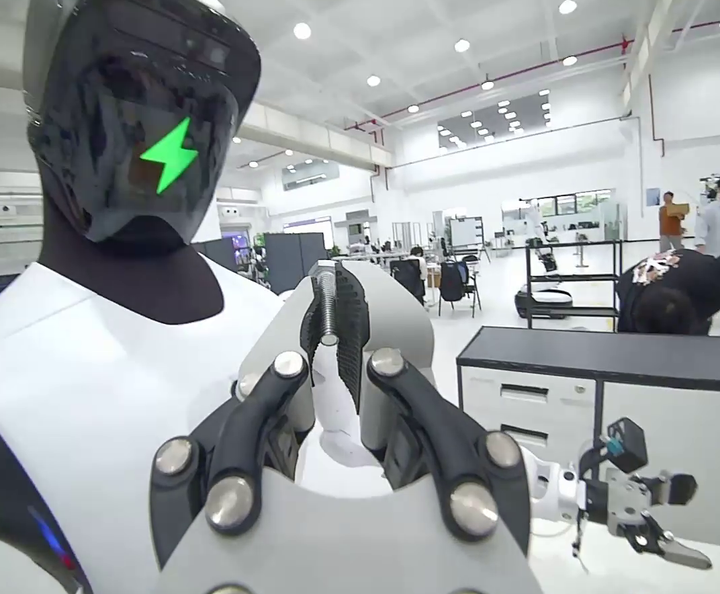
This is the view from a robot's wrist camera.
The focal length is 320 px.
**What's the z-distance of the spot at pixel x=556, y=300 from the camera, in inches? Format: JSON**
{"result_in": 136.9}

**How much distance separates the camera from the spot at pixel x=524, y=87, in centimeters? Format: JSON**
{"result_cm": 621.5}

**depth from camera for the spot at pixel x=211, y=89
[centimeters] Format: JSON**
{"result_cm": 24.8}

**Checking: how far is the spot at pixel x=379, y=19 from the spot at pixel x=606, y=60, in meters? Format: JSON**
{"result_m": 4.155}

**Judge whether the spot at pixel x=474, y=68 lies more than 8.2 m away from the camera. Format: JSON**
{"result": false}

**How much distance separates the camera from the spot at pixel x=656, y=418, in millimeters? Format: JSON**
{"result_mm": 740}

